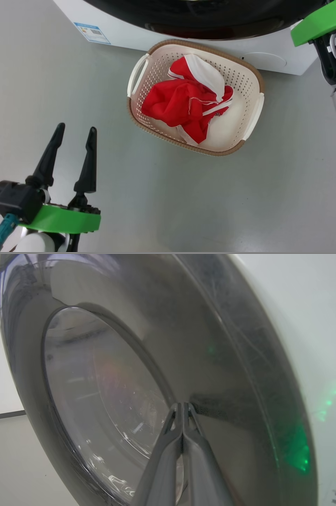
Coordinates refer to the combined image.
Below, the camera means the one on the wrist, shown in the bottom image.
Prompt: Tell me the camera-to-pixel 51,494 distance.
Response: 69.4 centimeters.

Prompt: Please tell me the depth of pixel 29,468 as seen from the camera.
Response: 78.2 centimeters.

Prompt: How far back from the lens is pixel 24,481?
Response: 76.1 centimeters.

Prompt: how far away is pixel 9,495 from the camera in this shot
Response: 69.4 centimeters.

